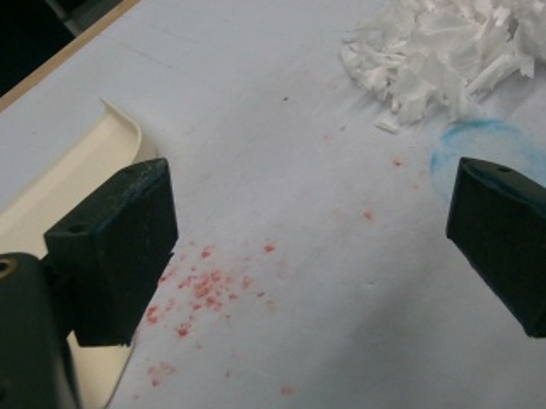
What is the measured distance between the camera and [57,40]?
1.449 m

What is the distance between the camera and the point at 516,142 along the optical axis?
0.485 feet

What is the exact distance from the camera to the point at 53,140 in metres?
0.296

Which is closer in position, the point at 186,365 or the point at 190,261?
the point at 186,365

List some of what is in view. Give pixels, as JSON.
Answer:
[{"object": "faint blue ring", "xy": [493, 154]}]

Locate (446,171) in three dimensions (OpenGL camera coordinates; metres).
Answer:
(0.074, 0.014, -0.153)

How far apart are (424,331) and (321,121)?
117 mm

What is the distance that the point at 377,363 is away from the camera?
0.124 m

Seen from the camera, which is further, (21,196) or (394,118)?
(21,196)

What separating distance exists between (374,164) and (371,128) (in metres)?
0.023

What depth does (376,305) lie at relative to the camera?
0.135 meters

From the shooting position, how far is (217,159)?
21.2 centimetres

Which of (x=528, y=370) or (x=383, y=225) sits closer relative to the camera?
(x=528, y=370)

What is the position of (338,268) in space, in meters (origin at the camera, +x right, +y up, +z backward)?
(0.027, -0.026, -0.148)

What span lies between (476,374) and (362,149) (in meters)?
0.105

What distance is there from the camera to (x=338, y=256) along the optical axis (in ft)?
0.495

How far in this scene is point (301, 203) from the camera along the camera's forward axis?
0.172 metres

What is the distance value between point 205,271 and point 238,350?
41mm
